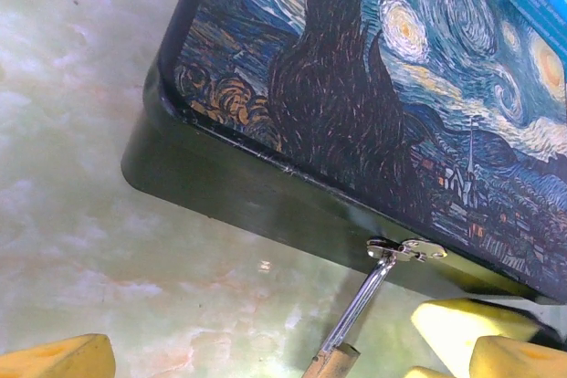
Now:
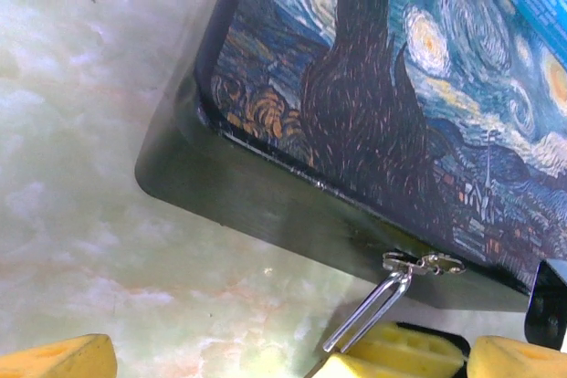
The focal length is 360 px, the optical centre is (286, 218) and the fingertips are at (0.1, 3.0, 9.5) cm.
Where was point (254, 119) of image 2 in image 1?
[219, 106]
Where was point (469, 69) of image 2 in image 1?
[450, 55]
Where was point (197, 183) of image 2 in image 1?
[179, 176]
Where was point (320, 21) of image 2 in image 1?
[289, 11]
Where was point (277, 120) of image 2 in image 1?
[243, 107]
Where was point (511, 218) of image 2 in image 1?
[496, 203]
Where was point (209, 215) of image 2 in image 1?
[195, 207]
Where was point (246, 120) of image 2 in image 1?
[211, 107]
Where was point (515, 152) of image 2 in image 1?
[500, 136]
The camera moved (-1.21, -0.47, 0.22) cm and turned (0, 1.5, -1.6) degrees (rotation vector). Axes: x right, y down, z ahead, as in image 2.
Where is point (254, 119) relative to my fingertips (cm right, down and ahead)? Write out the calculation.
Same point in image 1: (219, 106)
Lens distortion: small
Corrected for the turn = (219, 106) rotated by (0, -1.5, 1.6) degrees = (212, 103)
Disparity in x = 212 − 254 = -42 px
Pixels from centre = 212 − 286 = -74 px
Depth = (focal length × move right − pixels from centre × move ahead) ÷ disparity = (360 × (-1.21) − (-74) × 0.22) ÷ (-42) = (-435.6 − (-16.28)) ÷ (-42) = -419.32 ÷ (-42) = 10.0 cm
Right of the camera = (x − centre x) × depth ÷ focal length = (254 − 286) × 10.0 ÷ 360 = -0.9 cm
Down from the camera = (y − centre y) × depth ÷ focal length = (119 − 218) × 10.0 ÷ 360 = -2.8 cm
From the fingertips = (right, down, depth) − fingertips = (-0.9, -2.8, 10.0) − (0.1, 3.0, 9.5) = (-1.0, -5.8, 0.5) cm
Would the fingertips close on that exact spot? no
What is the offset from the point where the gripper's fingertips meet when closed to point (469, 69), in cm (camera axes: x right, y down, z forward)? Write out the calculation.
Same point in image 1: (450, 55)
Lens distortion: small
Corrected for the turn = (450, 55) rotated by (0, -1.5, 1.6) degrees = (443, 61)
Disparity in x = 443 − 469 = -26 px
Pixels from centre = 443 − 286 = 157 px
Depth = (focal length × move right − pixels from centre × move ahead) ÷ disparity = (360 × (-1.21) − 157 × 0.22) ÷ (-26) = (-435.6 − 34.54) ÷ (-26) = -470.14 ÷ (-26) = 18.1 cm
Right of the camera = (x − centre x) × depth ÷ focal length = (469 − 286) × 18.1 ÷ 360 = 9.2 cm
Down from the camera = (y − centre y) × depth ÷ focal length = (69 − 218) × 18.1 ÷ 360 = -7.5 cm
From the fingertips = (right, down, depth) − fingertips = (9.2, -7.5, 18.1) − (0.1, 3.0, 9.5) = (9.1, -10.5, 8.6) cm
Would the fingertips close on that exact spot? no
